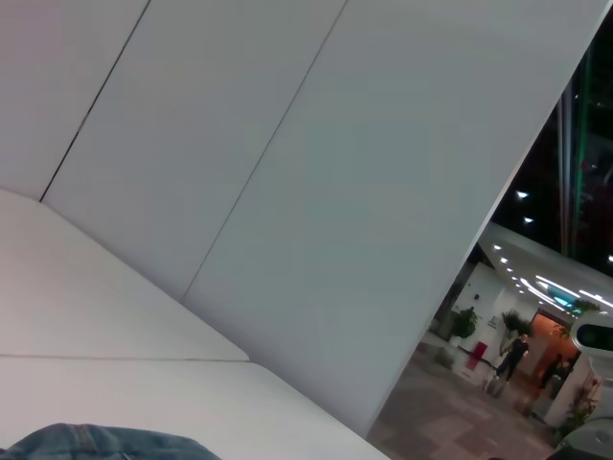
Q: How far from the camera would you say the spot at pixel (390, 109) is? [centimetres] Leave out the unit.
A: 88
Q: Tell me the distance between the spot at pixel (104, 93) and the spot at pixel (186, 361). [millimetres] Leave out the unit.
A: 611
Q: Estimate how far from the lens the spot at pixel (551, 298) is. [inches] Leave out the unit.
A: 201
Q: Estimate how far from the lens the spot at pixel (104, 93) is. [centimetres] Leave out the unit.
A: 110
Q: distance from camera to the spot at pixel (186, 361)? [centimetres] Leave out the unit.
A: 71
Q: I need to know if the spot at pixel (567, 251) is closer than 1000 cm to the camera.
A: yes
